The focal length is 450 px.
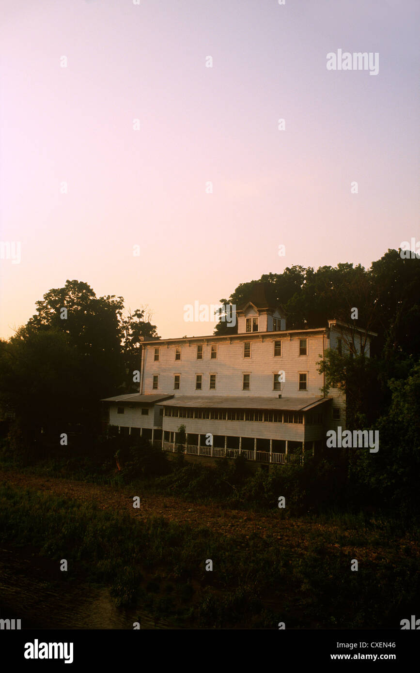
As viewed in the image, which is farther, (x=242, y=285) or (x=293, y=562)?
(x=242, y=285)

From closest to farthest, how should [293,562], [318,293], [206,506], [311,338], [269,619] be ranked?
1. [269,619]
2. [293,562]
3. [206,506]
4. [311,338]
5. [318,293]

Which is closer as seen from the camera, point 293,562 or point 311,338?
point 293,562

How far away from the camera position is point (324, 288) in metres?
54.2

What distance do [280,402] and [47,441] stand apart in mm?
25425

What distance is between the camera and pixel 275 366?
38.3 meters

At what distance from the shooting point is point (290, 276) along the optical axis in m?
65.3

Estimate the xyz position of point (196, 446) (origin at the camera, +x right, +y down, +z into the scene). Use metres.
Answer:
(-1.07, 9.01, 36.91)

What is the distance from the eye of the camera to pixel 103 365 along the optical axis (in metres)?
56.6

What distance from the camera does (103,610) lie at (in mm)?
15672

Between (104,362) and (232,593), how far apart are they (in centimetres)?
4314

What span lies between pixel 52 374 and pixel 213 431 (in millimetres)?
18364

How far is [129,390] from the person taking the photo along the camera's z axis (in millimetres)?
61719

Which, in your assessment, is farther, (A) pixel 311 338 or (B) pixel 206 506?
(A) pixel 311 338

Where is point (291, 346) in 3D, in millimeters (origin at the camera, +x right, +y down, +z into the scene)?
(6790, 869, 37500)

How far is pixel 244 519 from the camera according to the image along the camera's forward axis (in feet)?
86.8

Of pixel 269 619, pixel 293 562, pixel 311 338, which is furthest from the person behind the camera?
pixel 311 338

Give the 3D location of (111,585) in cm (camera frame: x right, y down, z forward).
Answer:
(-394, 995, 1794)

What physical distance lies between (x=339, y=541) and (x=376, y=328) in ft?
101

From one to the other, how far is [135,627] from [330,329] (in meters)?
26.0

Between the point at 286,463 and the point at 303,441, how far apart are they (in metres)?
1.93

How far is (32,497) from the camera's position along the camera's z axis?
2947 cm

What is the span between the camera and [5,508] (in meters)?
26.7
